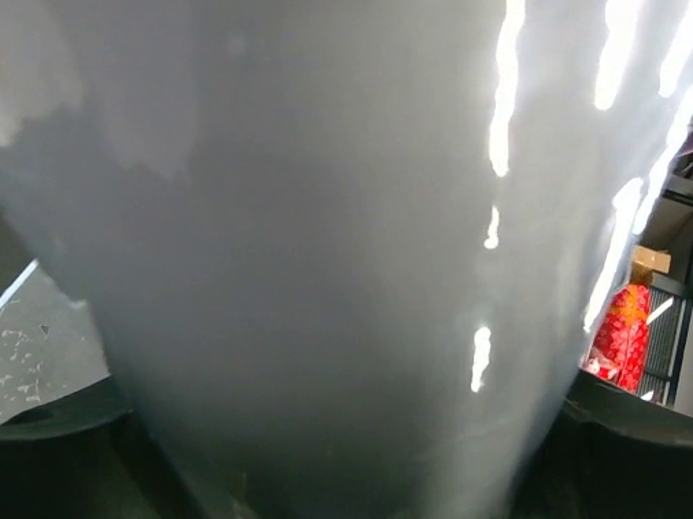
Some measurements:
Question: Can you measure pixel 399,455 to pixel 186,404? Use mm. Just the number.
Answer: 27

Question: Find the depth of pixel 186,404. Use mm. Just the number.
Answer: 66

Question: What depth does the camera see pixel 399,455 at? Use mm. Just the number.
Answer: 67

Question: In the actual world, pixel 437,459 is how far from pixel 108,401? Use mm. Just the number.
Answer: 49

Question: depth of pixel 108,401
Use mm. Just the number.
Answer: 81

